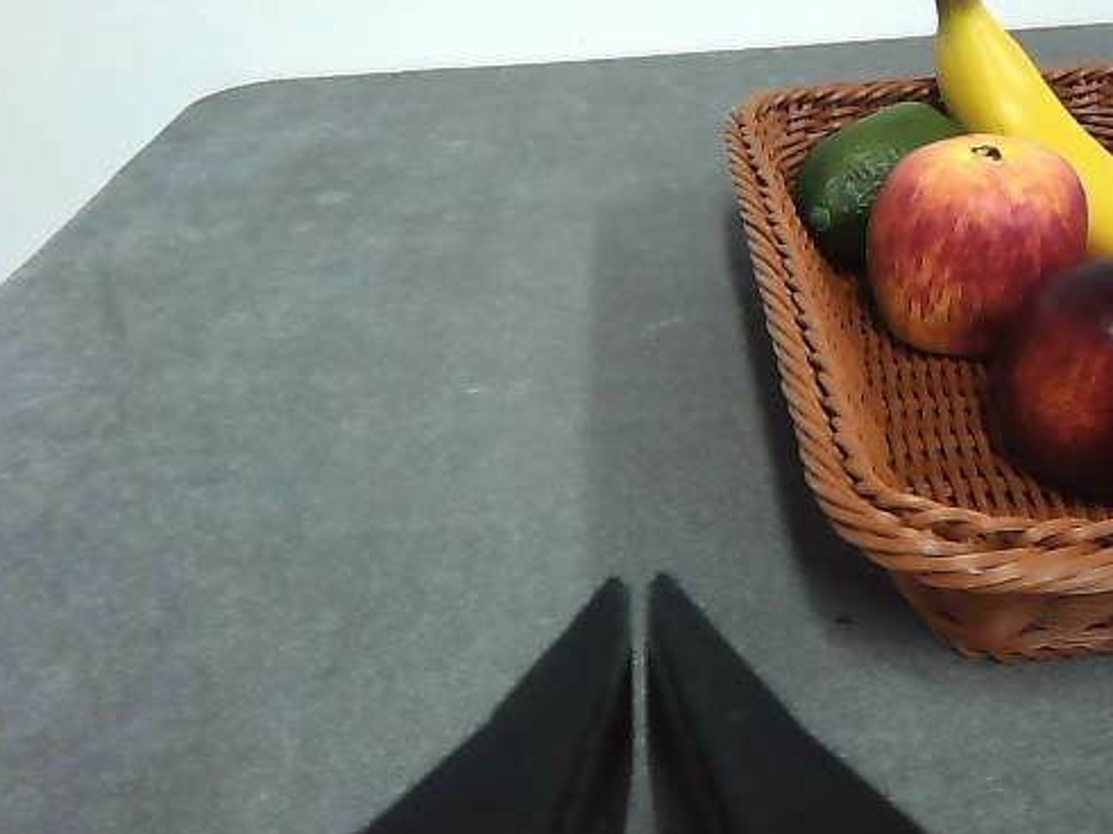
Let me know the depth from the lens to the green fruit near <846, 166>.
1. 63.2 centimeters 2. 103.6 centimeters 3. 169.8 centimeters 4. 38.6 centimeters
4
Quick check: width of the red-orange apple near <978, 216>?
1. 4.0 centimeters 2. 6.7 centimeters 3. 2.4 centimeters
2
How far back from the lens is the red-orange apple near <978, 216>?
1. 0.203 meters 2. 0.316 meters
2
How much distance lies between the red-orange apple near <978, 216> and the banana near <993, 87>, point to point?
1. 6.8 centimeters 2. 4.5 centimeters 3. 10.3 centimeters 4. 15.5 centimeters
3
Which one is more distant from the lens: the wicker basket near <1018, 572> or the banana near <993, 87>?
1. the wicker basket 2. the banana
2
